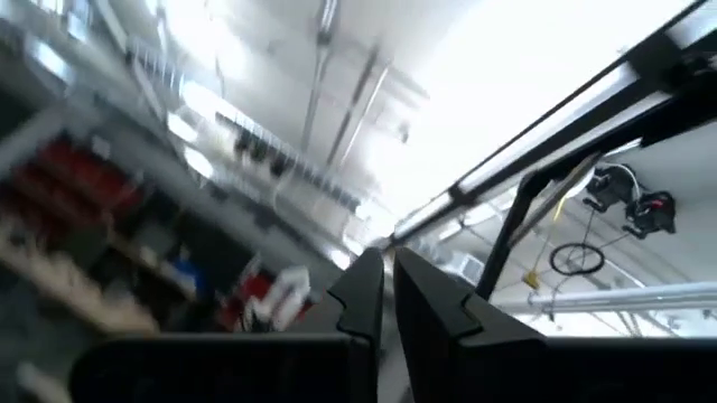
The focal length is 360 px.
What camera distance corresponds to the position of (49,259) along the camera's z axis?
6.614 feet

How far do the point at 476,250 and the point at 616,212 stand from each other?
126.2cm

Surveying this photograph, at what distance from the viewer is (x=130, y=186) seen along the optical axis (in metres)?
4.032

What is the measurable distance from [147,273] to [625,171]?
4135mm

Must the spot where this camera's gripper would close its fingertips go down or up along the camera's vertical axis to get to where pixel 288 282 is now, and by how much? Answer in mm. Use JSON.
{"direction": "down", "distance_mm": 492}

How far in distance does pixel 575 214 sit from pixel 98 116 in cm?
515.3

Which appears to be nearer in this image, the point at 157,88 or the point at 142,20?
the point at 142,20

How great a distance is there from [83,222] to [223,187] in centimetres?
146.8

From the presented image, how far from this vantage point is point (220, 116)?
4.163 m

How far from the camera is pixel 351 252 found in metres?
4.480

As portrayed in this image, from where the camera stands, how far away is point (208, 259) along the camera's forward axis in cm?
400.3

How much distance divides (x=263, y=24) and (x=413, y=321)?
3.290 meters

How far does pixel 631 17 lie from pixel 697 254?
2.062m

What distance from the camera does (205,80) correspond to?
12.943 feet

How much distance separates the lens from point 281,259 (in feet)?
14.497

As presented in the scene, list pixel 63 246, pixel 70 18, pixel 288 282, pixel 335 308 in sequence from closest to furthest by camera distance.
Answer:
pixel 335 308, pixel 288 282, pixel 63 246, pixel 70 18

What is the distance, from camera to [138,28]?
141.19 inches

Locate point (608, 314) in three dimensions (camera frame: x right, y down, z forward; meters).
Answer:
(2.142, 0.943, 3.100)

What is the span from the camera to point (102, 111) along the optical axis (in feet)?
14.140

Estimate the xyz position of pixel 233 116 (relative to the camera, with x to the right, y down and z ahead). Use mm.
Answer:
(-1425, -985, 4051)

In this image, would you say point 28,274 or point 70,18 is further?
point 70,18

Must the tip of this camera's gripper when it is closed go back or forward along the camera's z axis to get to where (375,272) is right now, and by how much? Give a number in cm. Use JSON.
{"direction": "back", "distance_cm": 2.3}

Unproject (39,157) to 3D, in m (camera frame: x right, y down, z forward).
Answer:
(-3.353, -0.498, 3.746)

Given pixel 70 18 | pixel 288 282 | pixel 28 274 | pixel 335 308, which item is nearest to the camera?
pixel 335 308

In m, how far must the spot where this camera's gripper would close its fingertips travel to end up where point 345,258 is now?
4.609

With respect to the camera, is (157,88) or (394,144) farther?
(157,88)

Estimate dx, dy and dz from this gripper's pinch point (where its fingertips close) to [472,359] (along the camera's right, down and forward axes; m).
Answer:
(0.007, 0.004, -0.055)
